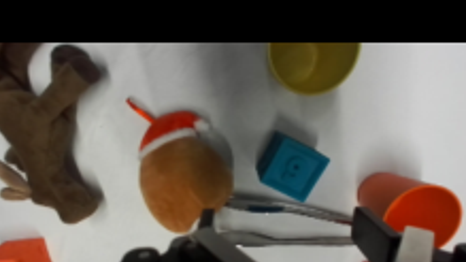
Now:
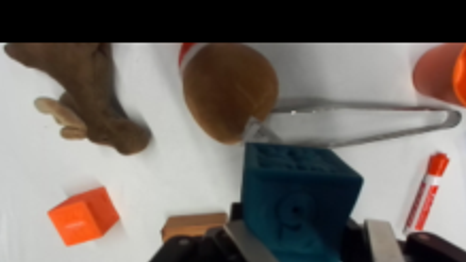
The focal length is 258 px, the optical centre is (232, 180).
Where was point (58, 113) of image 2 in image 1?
[0, 177]
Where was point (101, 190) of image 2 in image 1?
[38, 241]
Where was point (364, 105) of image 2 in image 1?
[312, 209]
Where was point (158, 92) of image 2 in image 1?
[117, 160]
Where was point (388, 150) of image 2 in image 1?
[327, 250]
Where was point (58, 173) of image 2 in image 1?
out of view
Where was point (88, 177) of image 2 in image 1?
[27, 226]
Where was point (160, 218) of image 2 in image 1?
out of view
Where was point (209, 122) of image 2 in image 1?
[158, 214]
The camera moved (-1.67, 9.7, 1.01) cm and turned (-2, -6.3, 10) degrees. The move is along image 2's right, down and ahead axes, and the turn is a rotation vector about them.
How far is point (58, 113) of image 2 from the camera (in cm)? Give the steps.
Same point in image 1: (0, 177)
Lens distortion: small
With the camera's turn undone = (0, 177) rotated by (2, 6.3, -10) degrees = (49, 203)
Shift in y = 203 − 113 = 90 px
Pixels from centre = 203 − 180 = 23 px
Depth = (focal length × move down − pixels from centre × move ahead) / shift = (258 × 9.7 − 23 × 1.01) / 90 = (2502.6 − 23.23) / 90 = 2479.37 / 90 = 27.5 cm
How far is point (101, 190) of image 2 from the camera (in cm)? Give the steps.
Same point in image 1: (38, 241)
Lens distortion: small
With the camera's turn undone = (38, 241) rotated by (2, 6.3, -10) degrees = (92, 256)
Shift in y = 256 − 190 = 66 px
Pixels from centre = 256 − 180 = 76 px
Depth = (focal length × move down − pixels from centre × move ahead) / shift = (258 × 9.7 − 76 × 1.01) / 66 = (2502.6 − 76.76) / 66 = 2425.84 / 66 = 36.8 cm
